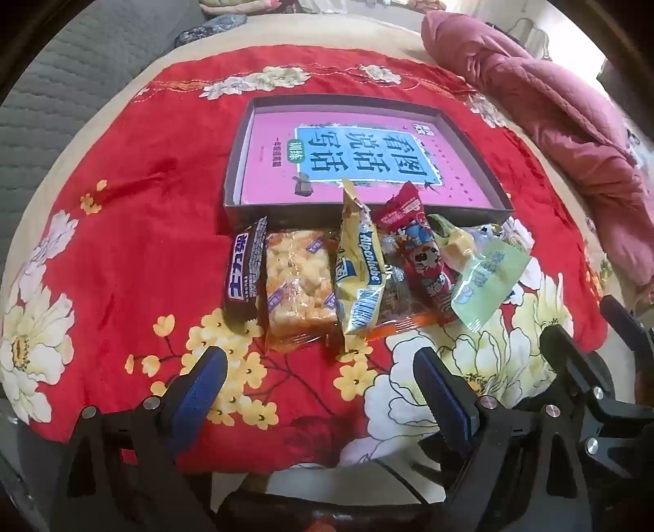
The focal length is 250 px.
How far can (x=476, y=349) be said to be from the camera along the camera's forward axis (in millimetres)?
178

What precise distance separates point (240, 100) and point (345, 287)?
0.368 m

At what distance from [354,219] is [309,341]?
88 mm

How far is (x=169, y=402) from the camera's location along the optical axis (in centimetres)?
6.7

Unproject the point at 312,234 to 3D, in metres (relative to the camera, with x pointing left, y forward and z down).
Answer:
(0.007, 0.193, -0.036)

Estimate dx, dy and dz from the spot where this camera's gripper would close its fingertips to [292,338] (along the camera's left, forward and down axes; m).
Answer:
(0.020, 0.038, 0.005)

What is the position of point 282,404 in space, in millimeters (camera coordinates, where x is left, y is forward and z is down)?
(26, 148, 80)

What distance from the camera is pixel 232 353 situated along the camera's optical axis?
0.530 feet

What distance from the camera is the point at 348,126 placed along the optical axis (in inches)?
11.79

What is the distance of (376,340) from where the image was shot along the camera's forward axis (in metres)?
0.178

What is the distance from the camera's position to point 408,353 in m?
0.172

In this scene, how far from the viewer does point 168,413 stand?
0.201 feet

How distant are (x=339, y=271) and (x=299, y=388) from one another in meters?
0.082

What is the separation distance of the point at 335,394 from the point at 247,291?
0.088 meters

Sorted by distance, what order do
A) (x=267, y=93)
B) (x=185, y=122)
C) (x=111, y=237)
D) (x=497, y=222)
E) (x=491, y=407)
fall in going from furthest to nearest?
(x=267, y=93)
(x=185, y=122)
(x=497, y=222)
(x=111, y=237)
(x=491, y=407)

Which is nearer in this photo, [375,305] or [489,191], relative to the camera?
[375,305]

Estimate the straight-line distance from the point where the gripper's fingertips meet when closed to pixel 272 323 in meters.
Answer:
0.043

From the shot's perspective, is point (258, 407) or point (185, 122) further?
point (185, 122)

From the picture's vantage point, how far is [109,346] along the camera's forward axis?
0.495 feet

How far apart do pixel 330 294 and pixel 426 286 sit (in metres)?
0.076

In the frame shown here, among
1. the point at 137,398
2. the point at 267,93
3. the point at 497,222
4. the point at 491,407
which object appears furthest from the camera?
the point at 267,93

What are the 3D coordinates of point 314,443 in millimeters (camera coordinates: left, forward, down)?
(5, 146, 111)

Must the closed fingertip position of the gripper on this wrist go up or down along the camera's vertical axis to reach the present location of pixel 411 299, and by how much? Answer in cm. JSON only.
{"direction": "up", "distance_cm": 2.0}

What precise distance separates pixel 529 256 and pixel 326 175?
0.684 ft

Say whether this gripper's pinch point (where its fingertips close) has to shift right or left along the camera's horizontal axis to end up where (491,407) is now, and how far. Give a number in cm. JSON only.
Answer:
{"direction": "right", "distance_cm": 5.8}

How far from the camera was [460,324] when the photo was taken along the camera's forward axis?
18.8 cm

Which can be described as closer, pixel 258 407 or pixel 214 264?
pixel 258 407
